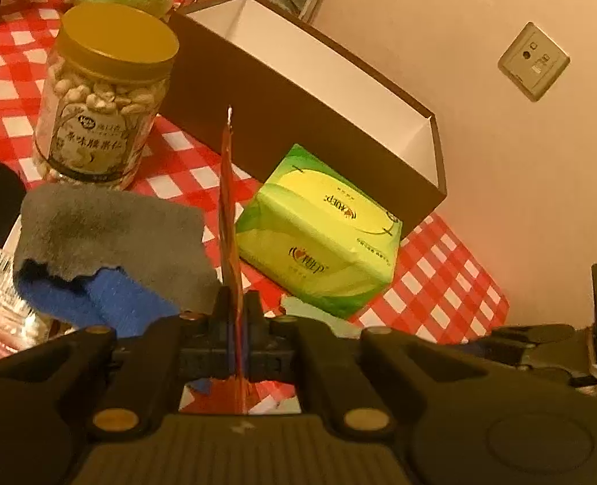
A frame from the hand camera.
As far as I can tell, the surface at (27, 181) is 297 mm from the camera.
The camera sees the surface at (342, 40) at a depth of 693 mm.
Looking through the camera, the surface at (287, 160) is about 369 mm away.
Along the camera's viewing axis, the surface at (510, 53) is 537 mm out.
The distance between the lens and the surface at (42, 75) is 370 mm.
The distance from the camera to the surface at (386, 200) is 440 mm.
